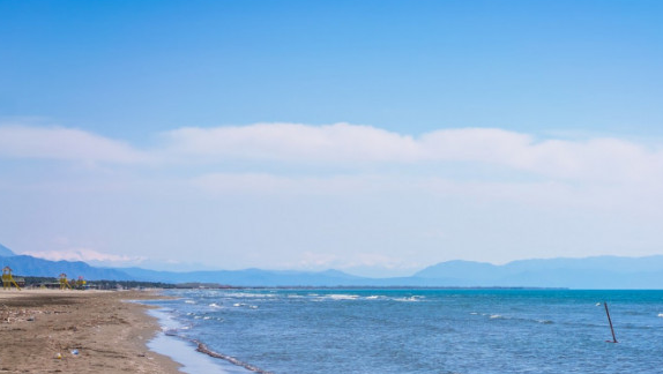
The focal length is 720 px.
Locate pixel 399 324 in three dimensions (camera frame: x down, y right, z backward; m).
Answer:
(11.85, 5.80, -60.69)

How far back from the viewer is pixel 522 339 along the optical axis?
1787 inches

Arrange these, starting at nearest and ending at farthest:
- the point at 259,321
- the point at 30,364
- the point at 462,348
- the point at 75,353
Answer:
the point at 30,364 → the point at 75,353 → the point at 462,348 → the point at 259,321

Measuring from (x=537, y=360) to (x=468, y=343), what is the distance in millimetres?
9767

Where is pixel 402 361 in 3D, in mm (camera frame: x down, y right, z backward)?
(7896, 3204, -31841)

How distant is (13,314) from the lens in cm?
4993

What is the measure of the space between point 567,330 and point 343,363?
30640 millimetres

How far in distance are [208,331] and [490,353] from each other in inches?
870

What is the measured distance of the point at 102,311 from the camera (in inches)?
2528

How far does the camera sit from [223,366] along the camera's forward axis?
2904 centimetres

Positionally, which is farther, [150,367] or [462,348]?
[462,348]

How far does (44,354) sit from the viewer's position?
2472 cm

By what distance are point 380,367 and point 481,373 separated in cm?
427

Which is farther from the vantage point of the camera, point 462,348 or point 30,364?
point 462,348

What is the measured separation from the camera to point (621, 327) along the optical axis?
199ft

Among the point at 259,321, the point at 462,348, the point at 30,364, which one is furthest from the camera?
the point at 259,321

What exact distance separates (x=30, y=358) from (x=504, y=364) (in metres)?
19.1

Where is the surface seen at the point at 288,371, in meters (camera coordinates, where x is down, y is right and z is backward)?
(7.42, -1.72, -28.81)

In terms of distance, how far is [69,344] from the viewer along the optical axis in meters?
29.5

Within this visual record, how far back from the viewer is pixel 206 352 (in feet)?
113

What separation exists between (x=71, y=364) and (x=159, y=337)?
62.6 ft

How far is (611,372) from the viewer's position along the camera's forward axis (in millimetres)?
28813

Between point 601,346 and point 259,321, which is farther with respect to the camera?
point 259,321
